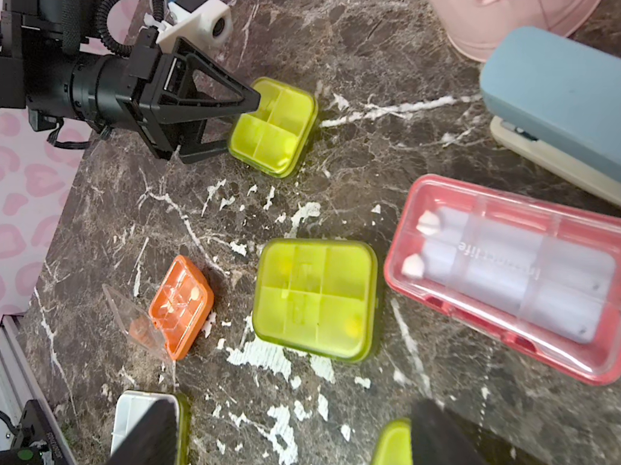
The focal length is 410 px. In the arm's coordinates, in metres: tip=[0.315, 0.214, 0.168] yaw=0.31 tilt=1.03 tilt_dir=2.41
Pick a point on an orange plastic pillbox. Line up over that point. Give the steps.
Orange plastic pillbox: pixel (179, 310)
Going straight down, the gripper lands at: (492, 389)
Offset right in the image ~ -0.255 m
Offset up in the image ~ 0.051 m
Image right, in the arm's axes = (cos(yaw), sin(yaw)) = (cos(0.31), sin(0.31)) = (0.952, 0.305)
Image up, in the arm's axes = (-sin(yaw), cos(yaw)) = (-0.305, 0.952)
Move = offset right * image right + offset up * image up = -0.255 * (0.952, 0.305) + 0.051 * (-0.305, 0.952) = (-0.258, -0.029) m
Target = tip + move = (0.315, 0.214) + (-0.258, -0.029) = (0.057, 0.185) m
Distance to move = sqrt((-0.258)**2 + (-0.029)**2) = 0.260 m
Lined up before the move (within 0.02 m)? 0.260 >= 0.02, so no
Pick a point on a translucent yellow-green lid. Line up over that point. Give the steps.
Translucent yellow-green lid: pixel (315, 298)
Going straight down, the gripper lands at: (492, 389)
Offset right in the image ~ -0.095 m
Offset up in the image ~ 0.048 m
Image right, in the arm's axes = (cos(yaw), sin(yaw)) = (cos(0.31), sin(0.31)) = (0.952, 0.305)
Image up, in the arm's axes = (-sin(yaw), cos(yaw)) = (-0.305, 0.952)
Move = offset right * image right + offset up * image up = -0.095 * (0.952, 0.305) + 0.048 * (-0.305, 0.952) = (-0.105, 0.017) m
Target = tip + move = (0.315, 0.214) + (-0.105, 0.017) = (0.210, 0.231) m
Distance to move = sqrt((-0.105)**2 + 0.017**2) = 0.106 m
Lined up before the move (within 0.02 m)? 0.106 >= 0.02, so no
